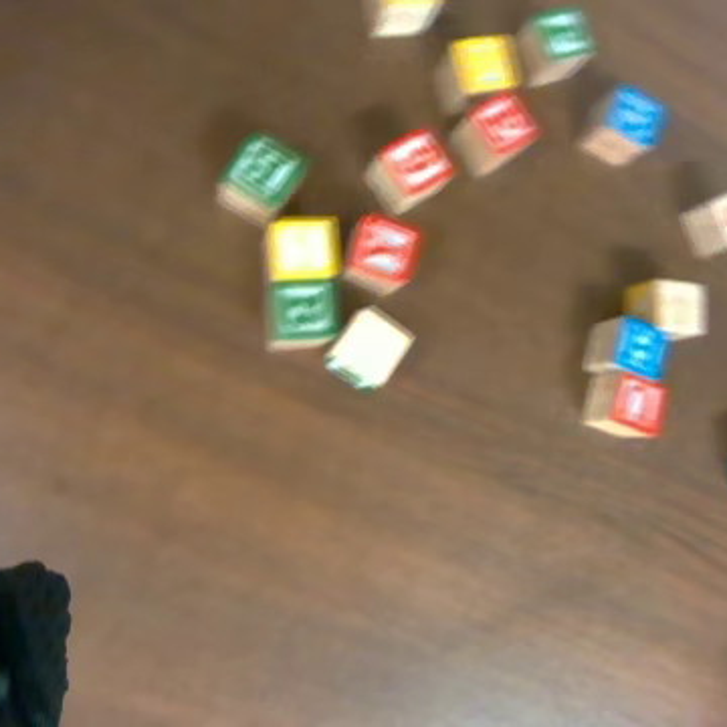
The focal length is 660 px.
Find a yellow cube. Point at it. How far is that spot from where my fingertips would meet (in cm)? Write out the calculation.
Where the fingertips would meet: at (382, 597), depth ≈ 9.5 cm
Yellow cube: at (299, 235), depth ≈ 33.1 cm
Forward = object depth − fingertip depth = 33.1 − 9.5 = 23.6 cm
Right of the fingertips ≈ -4.4 cm
Down from the fingertips ≈ -9.9 cm
Total distance = √(forward² + right² + down²) = √(23.6² + (-4.4)² + (-9.9)²) = 26.0 cm
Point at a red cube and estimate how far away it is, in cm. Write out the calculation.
Position in the image: (384, 241)
Opposite edges: (370, 289), (397, 221)
Apparent span = √((397 − 370)² + (289 − 221)²) = 73 px
Actual span ≈ 3.8 cm
Distance from the camera = focal length × actual span / apparent span = 660 × 3.8 / 73 = 34.4 cm
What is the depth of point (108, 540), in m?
0.321
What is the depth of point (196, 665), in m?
0.325
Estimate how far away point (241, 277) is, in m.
0.351
